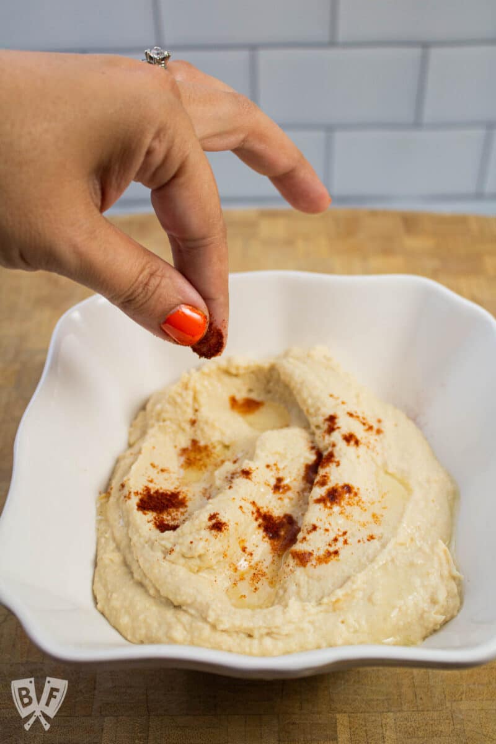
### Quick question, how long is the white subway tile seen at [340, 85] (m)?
~0.148 m

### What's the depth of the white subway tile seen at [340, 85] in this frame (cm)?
~100.2 cm

